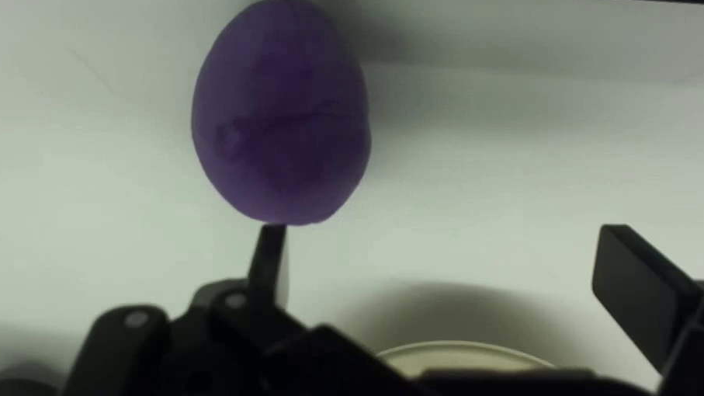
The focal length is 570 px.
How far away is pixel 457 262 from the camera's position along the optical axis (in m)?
0.26

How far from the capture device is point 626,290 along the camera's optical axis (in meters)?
0.15

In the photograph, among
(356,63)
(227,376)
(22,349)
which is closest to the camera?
(227,376)

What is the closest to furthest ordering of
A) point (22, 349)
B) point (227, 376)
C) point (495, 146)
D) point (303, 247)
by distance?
point (227, 376), point (495, 146), point (303, 247), point (22, 349)

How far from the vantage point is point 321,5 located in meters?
0.24

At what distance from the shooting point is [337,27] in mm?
239

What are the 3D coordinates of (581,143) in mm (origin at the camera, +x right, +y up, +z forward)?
(95, 23, 240)

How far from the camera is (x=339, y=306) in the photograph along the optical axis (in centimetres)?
27.0

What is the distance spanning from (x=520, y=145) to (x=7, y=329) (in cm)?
27.1

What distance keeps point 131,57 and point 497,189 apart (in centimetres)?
17.3

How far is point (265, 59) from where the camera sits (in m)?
0.19

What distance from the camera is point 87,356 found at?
0.321 ft

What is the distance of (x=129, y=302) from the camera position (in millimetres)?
281

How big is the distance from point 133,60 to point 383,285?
15.3cm

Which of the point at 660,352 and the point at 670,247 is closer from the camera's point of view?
the point at 660,352

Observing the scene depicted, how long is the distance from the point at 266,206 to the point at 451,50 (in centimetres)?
10.4

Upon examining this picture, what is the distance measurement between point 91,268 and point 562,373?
243 mm

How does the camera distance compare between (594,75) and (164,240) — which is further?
(164,240)

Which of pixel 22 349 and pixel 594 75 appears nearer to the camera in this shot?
pixel 594 75

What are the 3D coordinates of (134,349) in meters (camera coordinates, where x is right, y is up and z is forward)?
(-0.038, -0.026, 0.099)

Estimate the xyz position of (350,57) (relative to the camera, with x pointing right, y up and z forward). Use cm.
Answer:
(-0.1, 5.3, 21.4)

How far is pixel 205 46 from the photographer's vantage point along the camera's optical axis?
24.6 centimetres

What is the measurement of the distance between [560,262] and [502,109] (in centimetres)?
7.2
